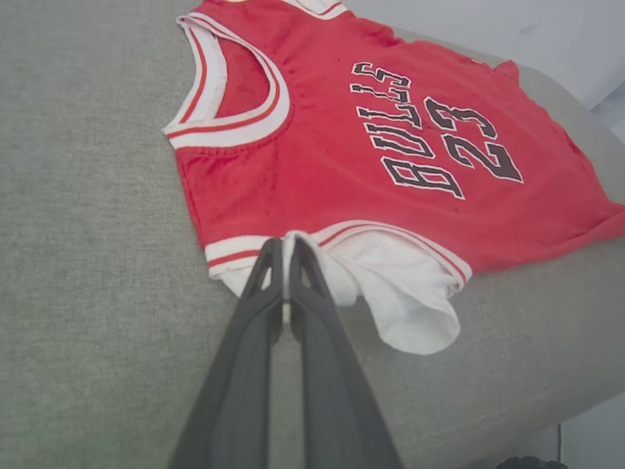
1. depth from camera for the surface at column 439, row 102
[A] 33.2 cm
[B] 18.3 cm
[A]
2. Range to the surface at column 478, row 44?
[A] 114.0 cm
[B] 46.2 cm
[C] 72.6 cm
[C]
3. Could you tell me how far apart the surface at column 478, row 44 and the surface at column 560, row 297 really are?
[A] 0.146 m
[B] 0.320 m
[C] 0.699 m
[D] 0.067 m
[C]
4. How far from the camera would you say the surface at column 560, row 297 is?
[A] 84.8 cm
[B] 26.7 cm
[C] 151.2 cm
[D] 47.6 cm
[B]
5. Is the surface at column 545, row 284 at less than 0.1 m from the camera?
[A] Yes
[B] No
[B]
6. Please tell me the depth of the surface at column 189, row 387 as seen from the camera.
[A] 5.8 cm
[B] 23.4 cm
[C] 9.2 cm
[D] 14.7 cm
[D]
